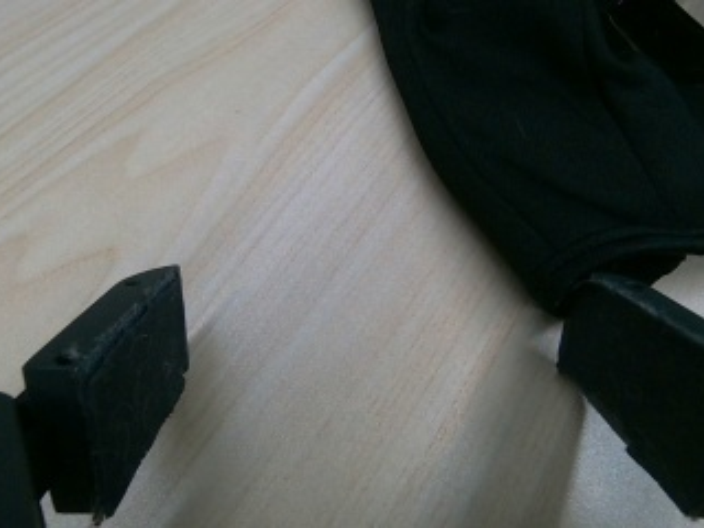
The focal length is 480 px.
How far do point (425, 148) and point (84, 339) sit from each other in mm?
94

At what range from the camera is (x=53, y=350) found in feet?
0.201

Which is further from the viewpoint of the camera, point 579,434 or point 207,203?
point 207,203

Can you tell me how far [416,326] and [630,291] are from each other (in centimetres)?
4.5

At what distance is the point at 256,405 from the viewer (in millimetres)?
100

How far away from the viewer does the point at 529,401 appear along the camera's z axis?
0.103 metres

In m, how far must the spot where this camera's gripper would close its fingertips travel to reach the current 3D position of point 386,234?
0.017

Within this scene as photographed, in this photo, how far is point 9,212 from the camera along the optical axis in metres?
0.119

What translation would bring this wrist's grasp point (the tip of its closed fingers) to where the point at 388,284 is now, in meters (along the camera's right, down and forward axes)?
(0.004, -0.003, 0.001)

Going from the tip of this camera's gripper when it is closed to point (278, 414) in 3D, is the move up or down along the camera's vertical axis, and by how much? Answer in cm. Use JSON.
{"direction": "down", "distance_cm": 2.4}

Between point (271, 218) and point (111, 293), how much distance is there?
0.051 metres

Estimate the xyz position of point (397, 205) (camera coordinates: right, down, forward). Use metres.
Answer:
(0.012, -0.015, 0.125)

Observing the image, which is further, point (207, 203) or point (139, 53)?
point (139, 53)

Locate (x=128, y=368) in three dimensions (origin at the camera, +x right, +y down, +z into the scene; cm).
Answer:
(-3.3, 1.5, 6.8)

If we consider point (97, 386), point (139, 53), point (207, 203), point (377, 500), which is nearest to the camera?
point (97, 386)

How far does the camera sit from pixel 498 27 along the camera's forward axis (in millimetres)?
143

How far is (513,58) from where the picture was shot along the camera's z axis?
0.455ft

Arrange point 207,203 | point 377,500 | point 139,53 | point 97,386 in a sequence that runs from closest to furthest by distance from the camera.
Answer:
1. point 97,386
2. point 377,500
3. point 207,203
4. point 139,53

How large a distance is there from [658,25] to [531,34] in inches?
1.72

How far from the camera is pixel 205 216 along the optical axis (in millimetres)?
121

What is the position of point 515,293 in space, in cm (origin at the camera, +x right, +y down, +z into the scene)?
(3.9, 0.7, 11.4)

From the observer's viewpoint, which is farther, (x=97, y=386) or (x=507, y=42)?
(x=507, y=42)

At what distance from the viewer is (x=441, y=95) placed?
129 mm

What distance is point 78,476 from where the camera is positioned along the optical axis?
0.061 metres

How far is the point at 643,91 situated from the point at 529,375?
0.279 feet

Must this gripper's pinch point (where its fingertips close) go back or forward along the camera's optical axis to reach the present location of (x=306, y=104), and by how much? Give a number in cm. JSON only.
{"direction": "forward", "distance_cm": 2.6}
